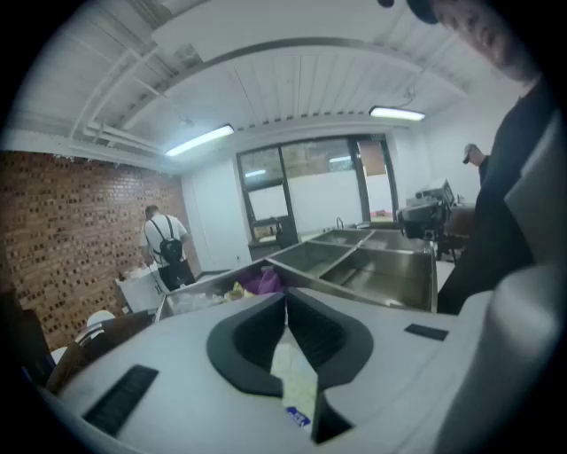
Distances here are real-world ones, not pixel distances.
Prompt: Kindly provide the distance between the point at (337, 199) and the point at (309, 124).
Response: 1.61 metres

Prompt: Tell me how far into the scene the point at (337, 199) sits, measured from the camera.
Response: Its depth is about 2.75 metres.

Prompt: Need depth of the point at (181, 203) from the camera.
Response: Roughly 2.41 metres from the viewpoint.

